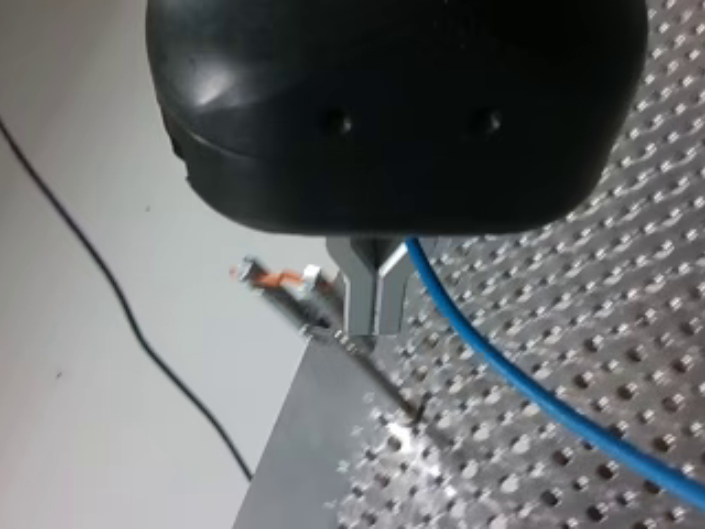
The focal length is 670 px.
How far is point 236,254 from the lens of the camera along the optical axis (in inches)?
53.39

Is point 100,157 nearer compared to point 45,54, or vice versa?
point 100,157

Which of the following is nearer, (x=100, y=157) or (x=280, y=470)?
(x=280, y=470)

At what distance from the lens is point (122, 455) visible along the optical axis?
1.227m

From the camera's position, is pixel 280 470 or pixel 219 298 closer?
pixel 280 470

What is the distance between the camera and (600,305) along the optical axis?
0.350m

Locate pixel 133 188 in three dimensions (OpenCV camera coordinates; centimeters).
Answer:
(-51.1, -17.7, 154.8)

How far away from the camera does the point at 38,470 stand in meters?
1.272

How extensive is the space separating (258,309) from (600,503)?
1.011 m

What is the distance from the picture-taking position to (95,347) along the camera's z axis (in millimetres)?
1364

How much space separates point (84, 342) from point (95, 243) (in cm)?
24.7

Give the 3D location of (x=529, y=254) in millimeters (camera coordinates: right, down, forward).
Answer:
(98, -5, 376)

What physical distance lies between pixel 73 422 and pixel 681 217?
4.040ft

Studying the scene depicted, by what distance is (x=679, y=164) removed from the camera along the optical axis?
373mm

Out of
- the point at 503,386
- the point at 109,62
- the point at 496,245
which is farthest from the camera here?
the point at 109,62

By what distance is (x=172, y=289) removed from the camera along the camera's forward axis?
4.480ft

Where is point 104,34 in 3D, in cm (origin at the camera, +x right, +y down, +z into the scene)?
(-69.6, -64.6, 188.1)

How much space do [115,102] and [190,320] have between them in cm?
72.5

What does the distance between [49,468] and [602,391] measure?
122.2 cm

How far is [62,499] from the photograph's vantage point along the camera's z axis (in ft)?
4.022

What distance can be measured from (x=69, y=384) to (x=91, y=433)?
0.428 feet

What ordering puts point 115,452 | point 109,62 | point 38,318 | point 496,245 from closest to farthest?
point 496,245 → point 115,452 → point 38,318 → point 109,62

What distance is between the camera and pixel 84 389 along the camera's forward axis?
1323 millimetres
